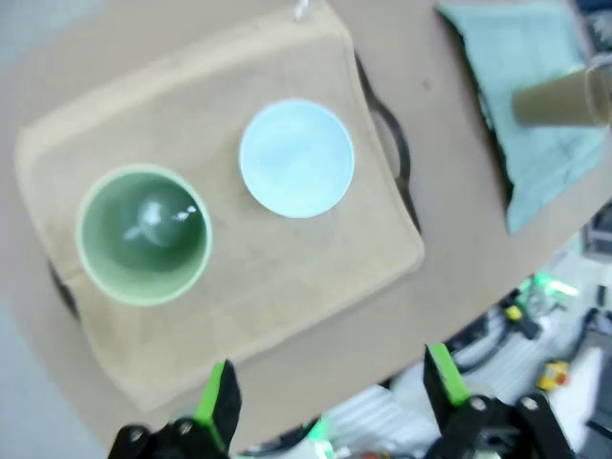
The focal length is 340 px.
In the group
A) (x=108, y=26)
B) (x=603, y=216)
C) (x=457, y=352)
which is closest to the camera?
(x=108, y=26)

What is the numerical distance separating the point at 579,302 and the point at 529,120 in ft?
1.822

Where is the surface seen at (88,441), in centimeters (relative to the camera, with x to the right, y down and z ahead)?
(-29.7, 25.7, 34.0)

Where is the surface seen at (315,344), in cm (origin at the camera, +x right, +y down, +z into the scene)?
(0.4, 12.2, 42.3)

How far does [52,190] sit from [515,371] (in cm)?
109.7

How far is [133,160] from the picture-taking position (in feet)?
1.029

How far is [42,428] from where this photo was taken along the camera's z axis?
0.312 metres

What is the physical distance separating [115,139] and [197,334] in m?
0.230

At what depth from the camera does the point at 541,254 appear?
542 millimetres

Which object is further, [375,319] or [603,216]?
[603,216]

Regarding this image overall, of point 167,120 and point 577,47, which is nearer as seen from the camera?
point 167,120

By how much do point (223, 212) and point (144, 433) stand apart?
287 mm

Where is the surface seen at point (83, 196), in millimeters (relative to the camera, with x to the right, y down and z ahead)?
(-237, -53, 302)

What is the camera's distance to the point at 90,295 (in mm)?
314

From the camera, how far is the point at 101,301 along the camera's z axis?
322 mm

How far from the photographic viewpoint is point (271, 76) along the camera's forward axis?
1.116 ft

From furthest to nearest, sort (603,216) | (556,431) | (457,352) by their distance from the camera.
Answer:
(603,216)
(457,352)
(556,431)

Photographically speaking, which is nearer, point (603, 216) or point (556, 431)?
point (556, 431)

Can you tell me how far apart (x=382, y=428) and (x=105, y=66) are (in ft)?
2.675

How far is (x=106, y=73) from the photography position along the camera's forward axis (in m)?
0.287

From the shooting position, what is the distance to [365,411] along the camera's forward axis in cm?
65.8

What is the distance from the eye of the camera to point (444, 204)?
1.462ft

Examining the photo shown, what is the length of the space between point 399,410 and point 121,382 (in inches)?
22.94
